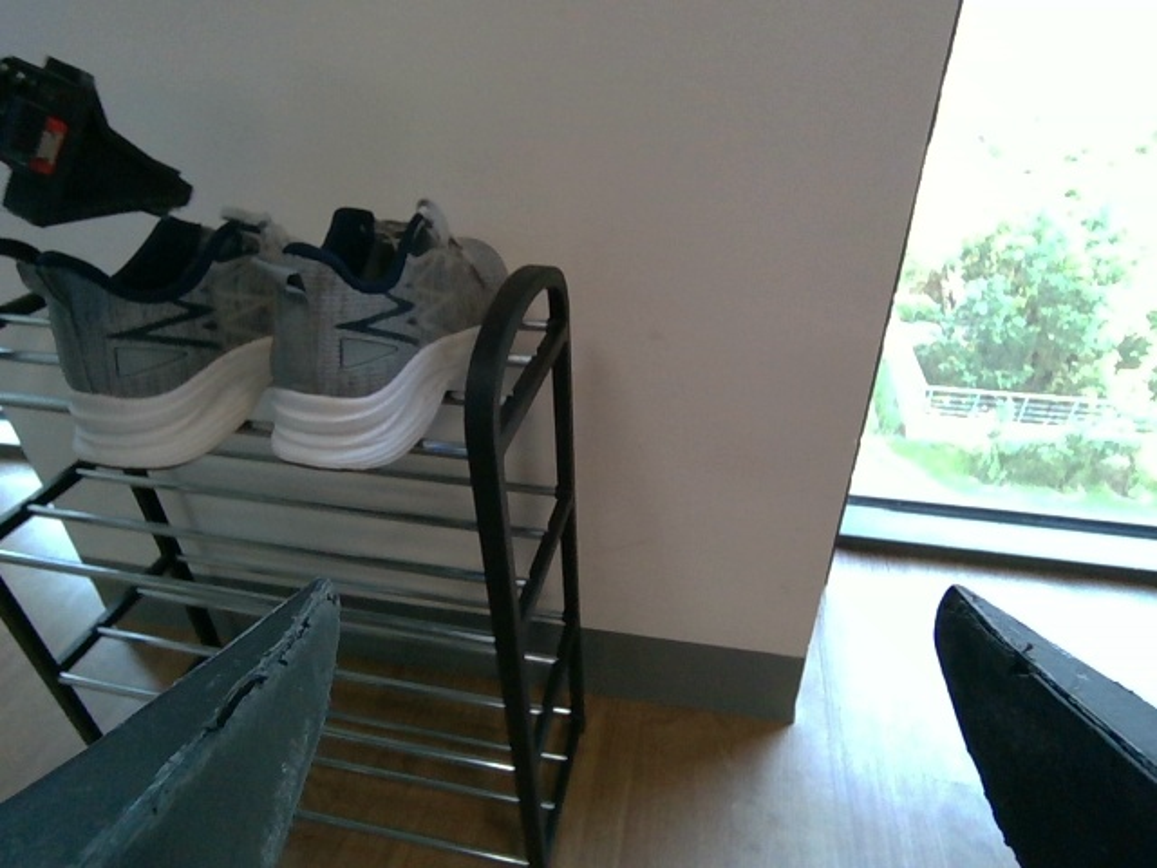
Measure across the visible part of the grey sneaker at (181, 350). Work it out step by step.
True size ≈ 12.8 cm
Edge pixels: (148, 237), (210, 449)
Size in the image = √((210 - 148)² + (449 - 237)²) = 221 px
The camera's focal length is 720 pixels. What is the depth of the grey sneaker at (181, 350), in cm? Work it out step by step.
Depth = focal length × true size / size in the image = 720 × 12.8 / 221 = 41.7 cm
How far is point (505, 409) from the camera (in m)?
0.386
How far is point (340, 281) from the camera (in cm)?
37.8
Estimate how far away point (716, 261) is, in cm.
55.8
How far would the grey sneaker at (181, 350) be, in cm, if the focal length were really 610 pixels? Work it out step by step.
Depth = focal length × true size / size in the image = 610 × 12.8 / 221 = 35.3 cm
